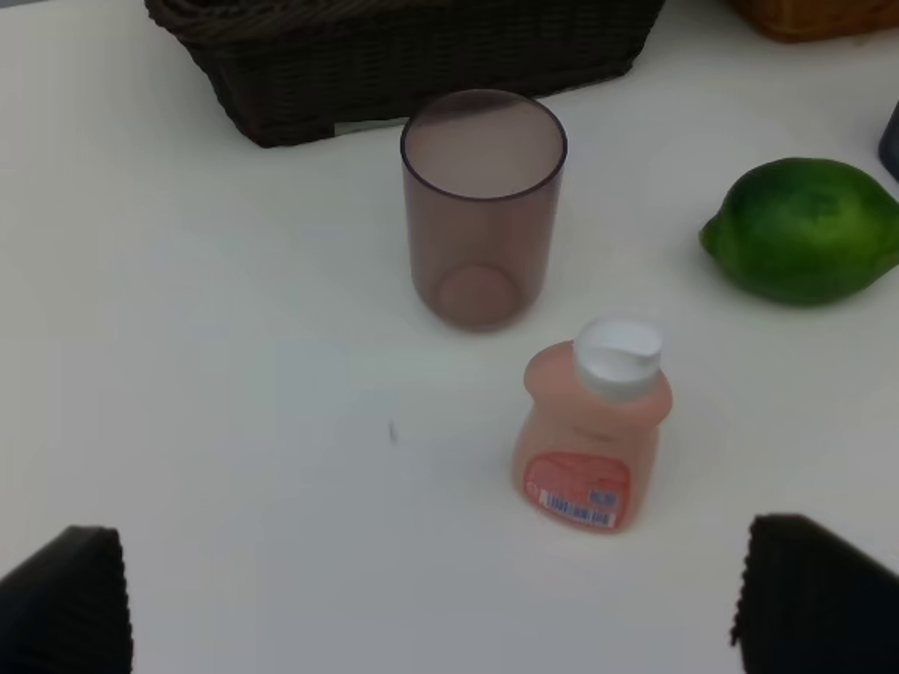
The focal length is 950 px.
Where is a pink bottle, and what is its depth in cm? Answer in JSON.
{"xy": [596, 432], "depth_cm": 33.0}
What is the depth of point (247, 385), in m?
0.445
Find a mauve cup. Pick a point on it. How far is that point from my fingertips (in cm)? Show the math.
Where the fingertips would meet: at (433, 550), depth ≈ 12.4 cm
Mauve cup: at (482, 205), depth ≈ 37.2 cm
Forward = object depth - fingertip depth = 37.2 - 12.4 = 24.8 cm
Right of the fingertips ≈ 2.6 cm
Down from the fingertips ≈ -7.5 cm
Total distance = √(forward² + right² + down²) = √(24.8² + 2.6² + (-7.5)²) = 26.0 cm
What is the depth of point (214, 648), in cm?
36.8
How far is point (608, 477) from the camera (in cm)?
35.3
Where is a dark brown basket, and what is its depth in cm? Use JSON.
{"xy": [415, 35], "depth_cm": 48.8}
